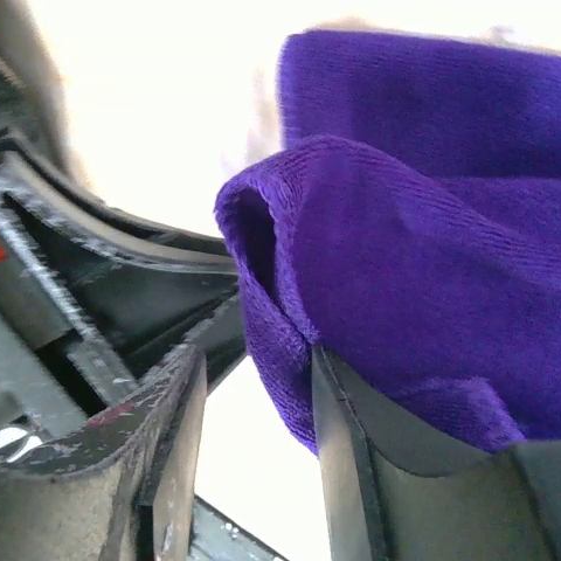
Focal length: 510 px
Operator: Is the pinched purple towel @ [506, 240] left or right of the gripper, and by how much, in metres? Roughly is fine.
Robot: 0.07 metres right
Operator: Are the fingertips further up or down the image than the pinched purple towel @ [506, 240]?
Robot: down
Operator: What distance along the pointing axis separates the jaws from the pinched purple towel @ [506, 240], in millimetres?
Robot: 17 millimetres
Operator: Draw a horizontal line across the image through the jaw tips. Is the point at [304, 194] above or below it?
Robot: above
